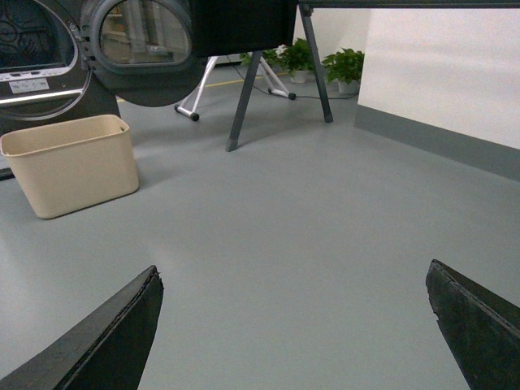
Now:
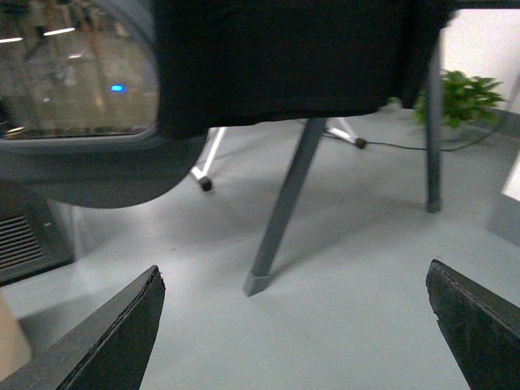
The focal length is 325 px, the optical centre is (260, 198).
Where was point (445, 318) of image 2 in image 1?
on the gripper
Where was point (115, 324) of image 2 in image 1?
on the gripper
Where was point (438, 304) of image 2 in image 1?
on the gripper
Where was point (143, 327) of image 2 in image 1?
on the gripper
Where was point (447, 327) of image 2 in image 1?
on the gripper
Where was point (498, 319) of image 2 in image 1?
on the gripper
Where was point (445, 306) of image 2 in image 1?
on the gripper
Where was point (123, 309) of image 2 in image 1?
on the gripper
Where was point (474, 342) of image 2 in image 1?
on the gripper
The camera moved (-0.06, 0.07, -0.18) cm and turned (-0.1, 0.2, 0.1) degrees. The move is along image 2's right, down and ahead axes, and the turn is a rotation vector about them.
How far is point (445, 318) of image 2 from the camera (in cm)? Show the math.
Same point in image 1: it moves with the camera, so can't triangulate
Estimated depth ~ 9.0 cm
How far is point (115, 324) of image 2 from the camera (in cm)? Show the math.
Same point in image 1: it moves with the camera, so can't triangulate
Estimated depth ~ 7.3 cm
